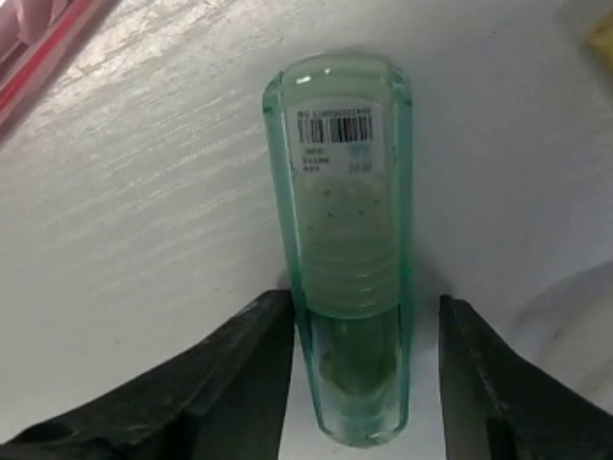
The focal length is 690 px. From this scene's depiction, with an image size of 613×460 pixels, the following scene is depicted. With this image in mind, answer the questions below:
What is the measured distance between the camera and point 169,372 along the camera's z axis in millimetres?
100

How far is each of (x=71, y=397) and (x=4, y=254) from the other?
0.037m

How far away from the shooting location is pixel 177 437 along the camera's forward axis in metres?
0.077

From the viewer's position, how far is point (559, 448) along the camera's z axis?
66mm

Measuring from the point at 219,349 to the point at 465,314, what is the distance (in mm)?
45

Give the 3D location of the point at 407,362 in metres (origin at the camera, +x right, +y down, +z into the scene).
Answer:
(0.022, 0.029, 0.151)

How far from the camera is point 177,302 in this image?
0.154 meters

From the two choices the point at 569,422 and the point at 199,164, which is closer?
the point at 569,422

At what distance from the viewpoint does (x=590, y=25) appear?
0.122 metres

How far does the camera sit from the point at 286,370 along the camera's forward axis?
0.144 metres

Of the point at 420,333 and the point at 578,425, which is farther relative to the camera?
the point at 420,333

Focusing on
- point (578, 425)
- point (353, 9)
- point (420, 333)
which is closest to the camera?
point (578, 425)

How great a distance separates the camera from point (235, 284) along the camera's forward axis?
15.0cm

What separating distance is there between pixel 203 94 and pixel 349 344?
5.7 cm

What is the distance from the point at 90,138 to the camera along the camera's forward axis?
0.464 feet

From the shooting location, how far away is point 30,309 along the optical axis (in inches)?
6.23

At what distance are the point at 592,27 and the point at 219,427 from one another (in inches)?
3.71

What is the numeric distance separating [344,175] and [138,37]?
46mm

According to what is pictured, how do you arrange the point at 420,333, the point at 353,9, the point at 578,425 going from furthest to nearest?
the point at 420,333, the point at 353,9, the point at 578,425

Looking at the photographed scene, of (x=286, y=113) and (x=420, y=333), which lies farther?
(x=420, y=333)

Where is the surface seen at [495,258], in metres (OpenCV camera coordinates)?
(0.040, 0.006, 0.142)

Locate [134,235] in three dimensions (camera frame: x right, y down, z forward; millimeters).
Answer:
(-35, 1, 148)

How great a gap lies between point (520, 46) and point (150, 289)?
3.58 inches
